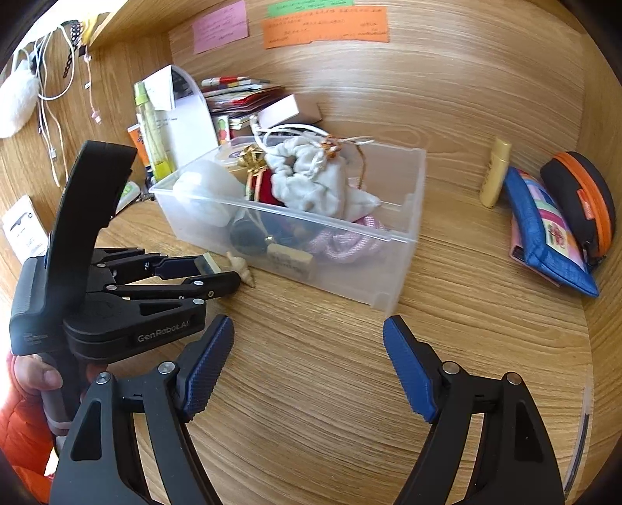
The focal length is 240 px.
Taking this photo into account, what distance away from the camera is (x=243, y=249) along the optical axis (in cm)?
20.6

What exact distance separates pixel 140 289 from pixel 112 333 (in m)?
0.04

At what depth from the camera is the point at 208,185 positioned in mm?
181

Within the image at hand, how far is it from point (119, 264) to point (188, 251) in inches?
4.20

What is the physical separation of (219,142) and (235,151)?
76 mm

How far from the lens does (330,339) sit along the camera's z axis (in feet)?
0.54

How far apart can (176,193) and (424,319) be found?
236 millimetres

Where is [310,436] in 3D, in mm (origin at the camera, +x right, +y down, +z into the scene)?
(2, 106, 115)

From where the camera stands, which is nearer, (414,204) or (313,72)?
(414,204)

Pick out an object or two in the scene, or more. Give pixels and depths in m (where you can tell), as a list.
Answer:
- black-and-orange zip case [583,194]
- block [209,264]: 0.195 m
- blue pouch [544,233]
- bin [404,233]: 0.121 m
- yellow tube [496,171]: 0.229 m

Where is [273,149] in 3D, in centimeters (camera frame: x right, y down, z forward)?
(-2.7, -8.6, 17.6)

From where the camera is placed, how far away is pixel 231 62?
327mm

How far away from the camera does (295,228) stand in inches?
6.07

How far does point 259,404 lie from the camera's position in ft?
0.43

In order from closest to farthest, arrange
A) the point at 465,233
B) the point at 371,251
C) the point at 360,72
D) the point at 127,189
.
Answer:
1. the point at 371,251
2. the point at 465,233
3. the point at 360,72
4. the point at 127,189

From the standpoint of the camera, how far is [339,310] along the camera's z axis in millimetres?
182

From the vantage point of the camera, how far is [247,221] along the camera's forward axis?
0.17m

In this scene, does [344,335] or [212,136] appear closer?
[344,335]
